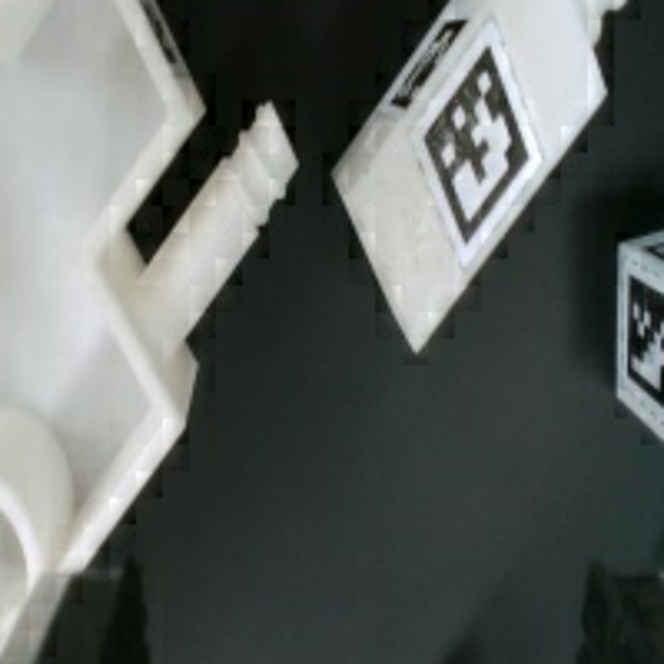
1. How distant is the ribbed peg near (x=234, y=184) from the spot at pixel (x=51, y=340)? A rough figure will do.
About 6 cm, straight-line.
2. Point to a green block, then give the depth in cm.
I can't find the green block in this picture.
